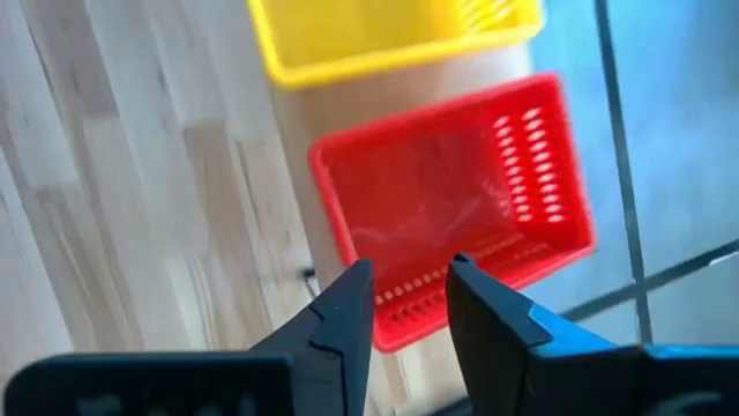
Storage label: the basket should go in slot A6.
Input: Where along the depth axis is the spot at pixel column 450, row 71, counting from the camera?
Output: 10.3 in, roughly.
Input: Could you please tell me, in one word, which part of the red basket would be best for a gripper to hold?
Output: Rim
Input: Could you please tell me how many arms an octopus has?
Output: Eight arms
Input: Estimate the distance from the camera to the red perforated plastic basket seen at column 449, row 208.
Output: About 10.5 in from the camera.
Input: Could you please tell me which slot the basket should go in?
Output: Slot A6
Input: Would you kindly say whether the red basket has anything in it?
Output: The red basket looks empty.
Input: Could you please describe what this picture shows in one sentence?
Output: A dark two-fingered gripper is held above a red plastic basket, with part of a yellow one beside it, near a wood-patterned surface and a bluish tiled area.
